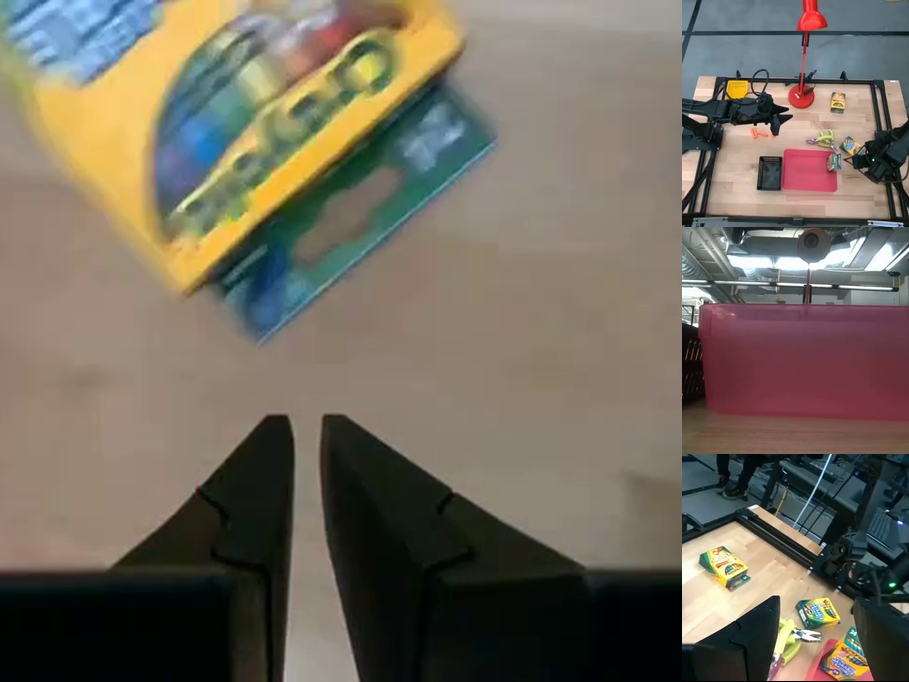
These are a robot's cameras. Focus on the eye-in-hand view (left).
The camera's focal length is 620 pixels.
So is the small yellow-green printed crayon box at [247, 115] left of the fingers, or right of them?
Left
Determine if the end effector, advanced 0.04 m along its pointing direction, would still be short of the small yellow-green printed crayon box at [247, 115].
Nope
